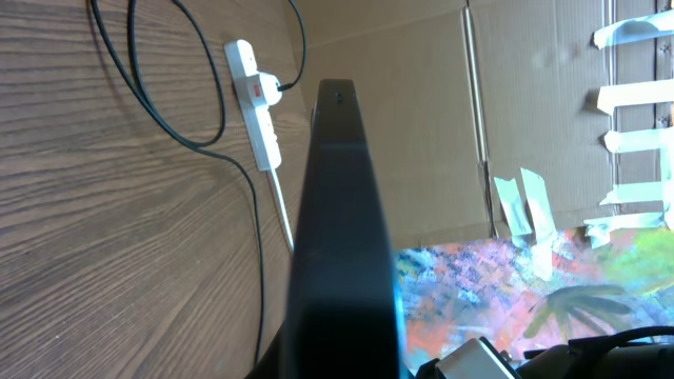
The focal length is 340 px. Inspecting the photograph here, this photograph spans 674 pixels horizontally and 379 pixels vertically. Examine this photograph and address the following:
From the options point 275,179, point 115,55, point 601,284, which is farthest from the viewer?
point 601,284

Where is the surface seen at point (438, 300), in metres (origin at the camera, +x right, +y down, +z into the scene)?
(0.306, 0.337, 1.038)

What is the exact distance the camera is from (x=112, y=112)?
0.293 m

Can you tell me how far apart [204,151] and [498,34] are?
754 millimetres

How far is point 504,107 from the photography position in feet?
2.816

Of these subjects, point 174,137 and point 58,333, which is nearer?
point 58,333

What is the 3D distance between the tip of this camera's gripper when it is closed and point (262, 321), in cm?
2.6

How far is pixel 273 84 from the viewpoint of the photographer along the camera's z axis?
53.3cm

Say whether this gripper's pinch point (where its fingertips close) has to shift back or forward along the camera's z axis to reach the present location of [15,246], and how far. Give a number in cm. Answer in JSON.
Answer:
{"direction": "forward", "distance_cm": 11.1}

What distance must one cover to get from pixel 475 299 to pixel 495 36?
73.0 centimetres

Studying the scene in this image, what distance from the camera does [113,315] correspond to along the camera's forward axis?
262 mm

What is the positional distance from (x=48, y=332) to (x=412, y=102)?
83.0 centimetres

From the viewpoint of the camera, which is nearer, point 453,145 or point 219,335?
point 219,335

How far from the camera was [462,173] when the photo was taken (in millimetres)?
916

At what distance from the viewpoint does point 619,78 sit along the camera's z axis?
807 millimetres

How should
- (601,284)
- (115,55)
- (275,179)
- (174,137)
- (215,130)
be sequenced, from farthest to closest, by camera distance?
(601,284), (275,179), (215,130), (174,137), (115,55)

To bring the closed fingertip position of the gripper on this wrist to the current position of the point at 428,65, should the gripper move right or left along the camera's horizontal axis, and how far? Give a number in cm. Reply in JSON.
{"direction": "right", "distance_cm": 22.7}

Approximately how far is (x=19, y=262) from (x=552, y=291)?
115.4cm

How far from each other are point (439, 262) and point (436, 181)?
250 millimetres

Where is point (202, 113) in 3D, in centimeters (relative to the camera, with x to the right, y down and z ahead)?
(-17.0, -9.7, 42.9)

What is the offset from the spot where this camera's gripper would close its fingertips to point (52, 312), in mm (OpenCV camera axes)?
(-185, 46, 125)

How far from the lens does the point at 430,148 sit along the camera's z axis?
910mm

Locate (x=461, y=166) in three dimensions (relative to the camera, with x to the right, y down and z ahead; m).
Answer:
(0.331, -0.062, 0.912)

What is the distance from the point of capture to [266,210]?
0.568 metres

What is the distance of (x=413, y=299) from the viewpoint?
1.047 meters

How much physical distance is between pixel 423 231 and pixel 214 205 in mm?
687

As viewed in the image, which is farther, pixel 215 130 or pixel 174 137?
pixel 215 130
